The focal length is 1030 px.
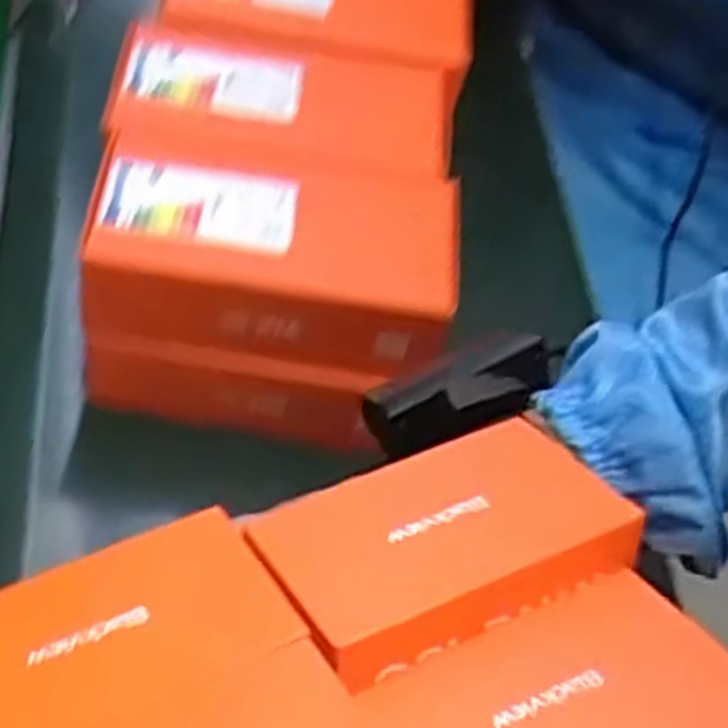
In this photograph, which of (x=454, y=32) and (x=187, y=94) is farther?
(x=454, y=32)

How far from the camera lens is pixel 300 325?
1.748 ft

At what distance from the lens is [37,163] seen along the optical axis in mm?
683

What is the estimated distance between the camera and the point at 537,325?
3.547 ft

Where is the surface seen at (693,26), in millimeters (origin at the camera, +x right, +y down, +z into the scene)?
(227, -231, 822)

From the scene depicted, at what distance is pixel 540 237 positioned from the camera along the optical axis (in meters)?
1.011

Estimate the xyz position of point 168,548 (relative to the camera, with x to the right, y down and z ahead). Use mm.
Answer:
(-52, 49, 268)

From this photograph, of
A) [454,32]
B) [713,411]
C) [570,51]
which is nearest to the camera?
[713,411]

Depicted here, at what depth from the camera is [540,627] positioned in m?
0.284

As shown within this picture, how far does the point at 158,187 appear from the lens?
56.5cm

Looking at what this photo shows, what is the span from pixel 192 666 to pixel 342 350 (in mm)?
316

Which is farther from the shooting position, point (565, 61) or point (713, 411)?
point (565, 61)

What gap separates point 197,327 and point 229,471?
103mm

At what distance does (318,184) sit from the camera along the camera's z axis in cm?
57.5

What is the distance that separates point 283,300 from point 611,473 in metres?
0.208

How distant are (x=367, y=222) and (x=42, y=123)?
0.259 meters

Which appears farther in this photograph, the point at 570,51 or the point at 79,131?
the point at 570,51

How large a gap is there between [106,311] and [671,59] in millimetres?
513

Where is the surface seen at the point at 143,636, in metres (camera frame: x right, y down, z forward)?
(-0.054, 0.067, 0.244)

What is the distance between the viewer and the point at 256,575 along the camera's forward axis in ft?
0.851

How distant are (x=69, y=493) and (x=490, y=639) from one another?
0.347 m

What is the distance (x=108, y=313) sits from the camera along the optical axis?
527mm

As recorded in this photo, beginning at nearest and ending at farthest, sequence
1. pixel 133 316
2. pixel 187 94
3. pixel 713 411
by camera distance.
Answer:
pixel 713 411, pixel 133 316, pixel 187 94
